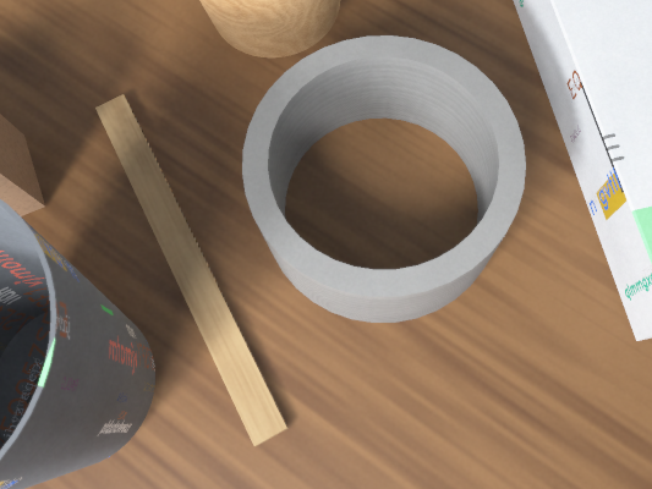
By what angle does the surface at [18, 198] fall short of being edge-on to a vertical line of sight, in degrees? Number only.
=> 0
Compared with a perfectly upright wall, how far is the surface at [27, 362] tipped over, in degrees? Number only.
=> 90
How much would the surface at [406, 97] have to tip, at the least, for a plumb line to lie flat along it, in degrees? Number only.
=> 0
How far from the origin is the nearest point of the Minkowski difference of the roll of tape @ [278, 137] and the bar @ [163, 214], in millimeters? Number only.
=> 24
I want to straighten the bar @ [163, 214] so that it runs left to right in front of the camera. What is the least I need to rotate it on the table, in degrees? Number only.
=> 62
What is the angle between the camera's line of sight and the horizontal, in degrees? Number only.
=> 74
